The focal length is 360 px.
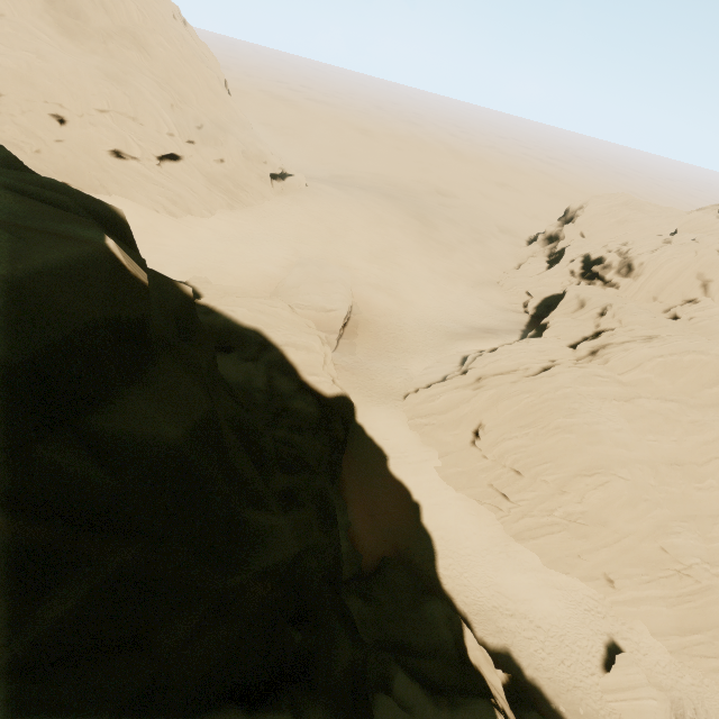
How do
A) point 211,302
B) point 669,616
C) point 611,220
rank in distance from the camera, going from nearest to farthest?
1. point 211,302
2. point 669,616
3. point 611,220

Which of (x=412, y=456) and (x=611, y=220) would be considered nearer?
(x=412, y=456)

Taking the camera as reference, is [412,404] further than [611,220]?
No

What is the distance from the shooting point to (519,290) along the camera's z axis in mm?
56656

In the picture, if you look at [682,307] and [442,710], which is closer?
[442,710]

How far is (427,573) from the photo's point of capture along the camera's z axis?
26.7 m

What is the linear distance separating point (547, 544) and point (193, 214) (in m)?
50.4

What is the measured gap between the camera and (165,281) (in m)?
5.89

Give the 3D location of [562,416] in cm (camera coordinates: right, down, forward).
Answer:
(1505, 421, 2669)

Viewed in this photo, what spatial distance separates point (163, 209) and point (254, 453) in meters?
45.6

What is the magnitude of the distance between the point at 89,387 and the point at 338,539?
809cm

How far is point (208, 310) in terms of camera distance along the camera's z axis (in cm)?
2281

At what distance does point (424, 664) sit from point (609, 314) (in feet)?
120

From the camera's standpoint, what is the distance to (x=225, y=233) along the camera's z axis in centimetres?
4438

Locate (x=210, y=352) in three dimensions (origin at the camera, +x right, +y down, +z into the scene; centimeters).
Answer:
(-259, -13, 626)

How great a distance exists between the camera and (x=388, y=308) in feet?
150

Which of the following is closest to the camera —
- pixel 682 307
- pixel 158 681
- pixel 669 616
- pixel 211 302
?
pixel 158 681

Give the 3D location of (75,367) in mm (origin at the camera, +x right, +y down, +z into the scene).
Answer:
(-2534, 75, 3211)

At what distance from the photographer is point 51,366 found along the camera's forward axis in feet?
9.86

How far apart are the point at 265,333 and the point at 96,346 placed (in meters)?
19.6

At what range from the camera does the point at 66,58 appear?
36.2 m

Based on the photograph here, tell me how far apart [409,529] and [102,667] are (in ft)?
92.6

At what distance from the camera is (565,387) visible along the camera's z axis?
2802 cm
